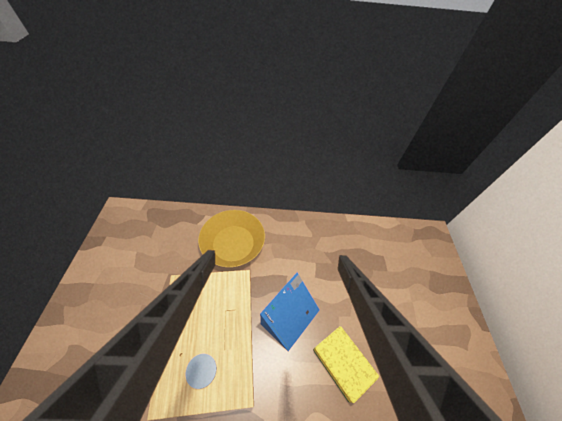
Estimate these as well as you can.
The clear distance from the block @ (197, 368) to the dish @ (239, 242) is 10 mm.
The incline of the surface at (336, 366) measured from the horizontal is 0 degrees.
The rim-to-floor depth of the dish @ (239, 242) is 27 mm.
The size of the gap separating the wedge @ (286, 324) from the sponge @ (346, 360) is 28 mm.
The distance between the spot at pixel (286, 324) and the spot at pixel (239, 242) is 186 mm.
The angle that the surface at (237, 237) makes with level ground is 0 degrees.
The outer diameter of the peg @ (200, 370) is 42 mm.
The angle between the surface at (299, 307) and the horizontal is 49 degrees.
